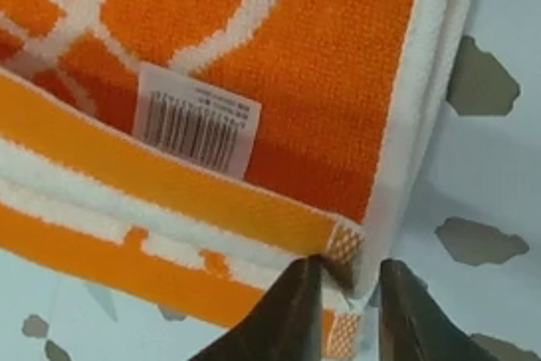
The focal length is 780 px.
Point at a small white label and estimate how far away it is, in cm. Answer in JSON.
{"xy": [195, 121], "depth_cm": 18.1}
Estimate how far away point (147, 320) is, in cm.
21.9
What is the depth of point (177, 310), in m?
0.211
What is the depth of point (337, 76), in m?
0.168
